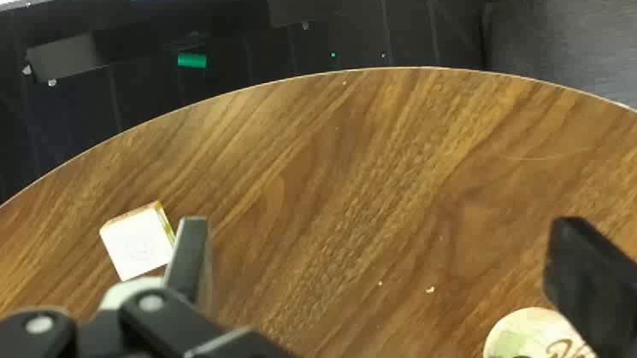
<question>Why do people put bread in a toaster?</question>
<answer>They do it to make the bread warm, brown and crisp.</answer>
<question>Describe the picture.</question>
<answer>A robot's dark gripper is over a round-edged wooden table with a small white-topped box on the left and a round, cream-coloured item at the lower right.</answer>
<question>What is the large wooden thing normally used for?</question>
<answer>It's a table, used for putting things on.</answer>
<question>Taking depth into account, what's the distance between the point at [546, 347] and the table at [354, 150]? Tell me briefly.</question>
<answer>0.145 m or so.</answer>
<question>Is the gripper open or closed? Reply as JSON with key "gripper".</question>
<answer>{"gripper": "open"}</answer>
